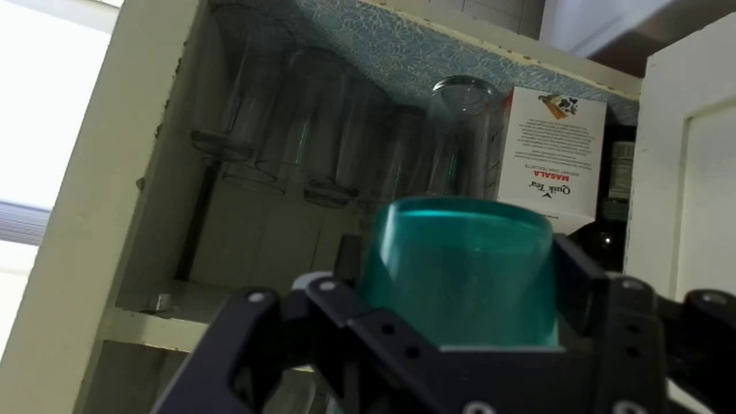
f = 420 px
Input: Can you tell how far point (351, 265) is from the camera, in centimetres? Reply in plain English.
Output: 13.4 cm or so.
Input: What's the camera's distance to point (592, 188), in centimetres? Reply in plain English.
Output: Depth: 41.7 cm.
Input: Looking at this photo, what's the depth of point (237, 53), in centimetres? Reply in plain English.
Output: Estimated at 47.3 cm.
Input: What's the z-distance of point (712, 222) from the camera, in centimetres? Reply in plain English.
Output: Roughly 31.8 cm.
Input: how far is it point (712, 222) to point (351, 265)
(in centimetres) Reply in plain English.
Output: Roughly 32.1 cm in a straight line.
